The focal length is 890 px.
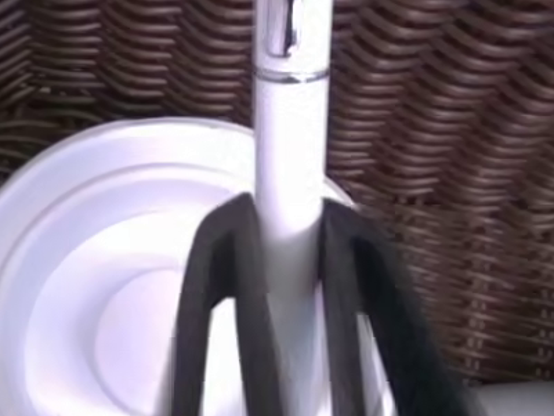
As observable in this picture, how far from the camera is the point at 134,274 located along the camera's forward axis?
8.72 inches

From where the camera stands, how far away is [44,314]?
0.708ft

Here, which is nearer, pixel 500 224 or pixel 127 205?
pixel 127 205

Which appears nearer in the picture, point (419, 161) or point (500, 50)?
point (500, 50)

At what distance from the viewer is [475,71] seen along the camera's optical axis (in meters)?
0.224

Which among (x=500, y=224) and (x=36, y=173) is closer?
(x=36, y=173)

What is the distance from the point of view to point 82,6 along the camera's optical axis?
228mm

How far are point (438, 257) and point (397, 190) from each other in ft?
0.080

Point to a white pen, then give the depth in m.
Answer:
(292, 177), 0.119 m

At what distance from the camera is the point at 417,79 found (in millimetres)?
232

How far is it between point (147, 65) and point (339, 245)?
0.143 meters

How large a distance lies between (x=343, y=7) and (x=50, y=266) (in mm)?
94

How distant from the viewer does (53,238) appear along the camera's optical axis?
0.216m

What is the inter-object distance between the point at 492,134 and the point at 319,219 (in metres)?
0.136

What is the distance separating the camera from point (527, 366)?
274 mm

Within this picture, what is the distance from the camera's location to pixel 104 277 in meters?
0.220

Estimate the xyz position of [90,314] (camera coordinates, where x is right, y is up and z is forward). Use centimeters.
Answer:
(-4.6, -2.7, 21.8)

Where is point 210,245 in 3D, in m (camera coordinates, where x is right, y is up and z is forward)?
(-0.009, -0.005, 0.117)
